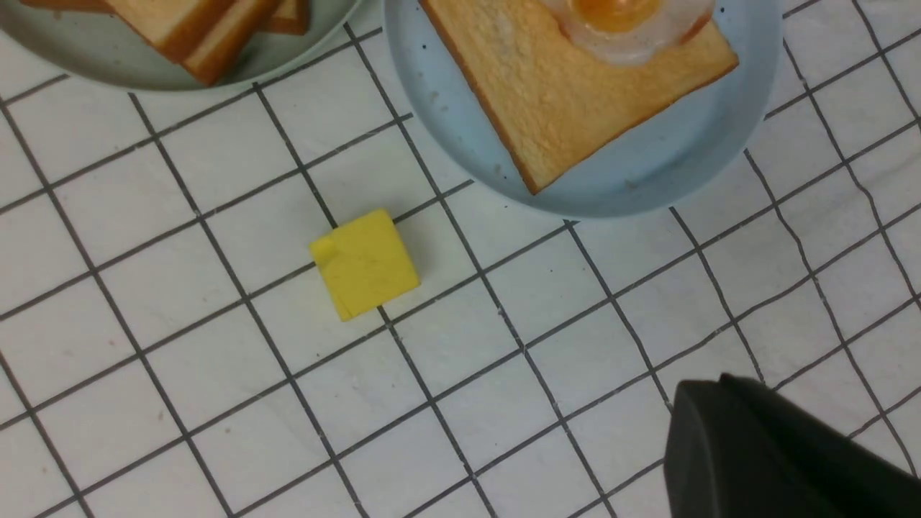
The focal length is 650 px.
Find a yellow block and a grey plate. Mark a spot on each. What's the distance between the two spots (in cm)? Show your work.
Yellow block: pixel (363, 260), depth ≈ 25.8 cm
Grey plate: pixel (84, 42), depth ≈ 27.5 cm
Gap in the image plane ≈ 15.1 cm
Depth gap = 27.5 − 25.8 = 1.7 cm
Total distance = √(gap in the image plane² + depth gap²) = √(15.1² + 1.7²) = 15.2 cm
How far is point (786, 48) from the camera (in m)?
0.332
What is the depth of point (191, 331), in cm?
27.9
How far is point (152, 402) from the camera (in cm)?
27.5
